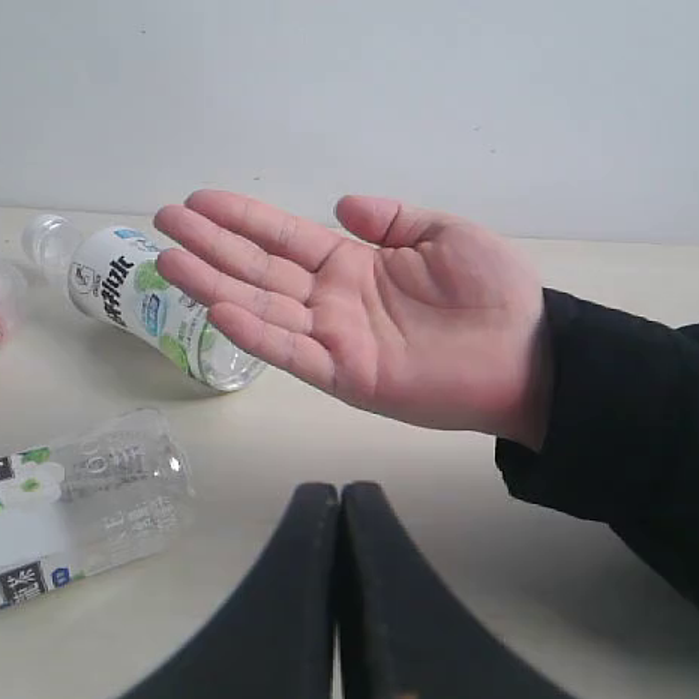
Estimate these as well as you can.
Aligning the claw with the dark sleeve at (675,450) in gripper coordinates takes 0.11 m right and 0.05 m down.
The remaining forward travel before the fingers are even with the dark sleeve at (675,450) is 0.11 m.
